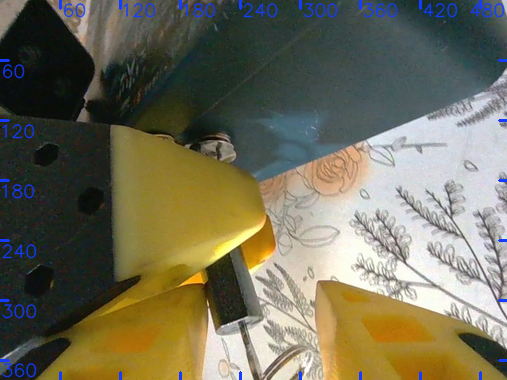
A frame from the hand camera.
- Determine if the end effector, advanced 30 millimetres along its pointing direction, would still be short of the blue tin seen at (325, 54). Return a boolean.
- False
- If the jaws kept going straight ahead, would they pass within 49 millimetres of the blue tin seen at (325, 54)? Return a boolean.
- False
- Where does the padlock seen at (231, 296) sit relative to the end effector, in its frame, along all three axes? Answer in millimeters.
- 8 millimetres to the left; 7 millimetres up; 6 millimetres back.
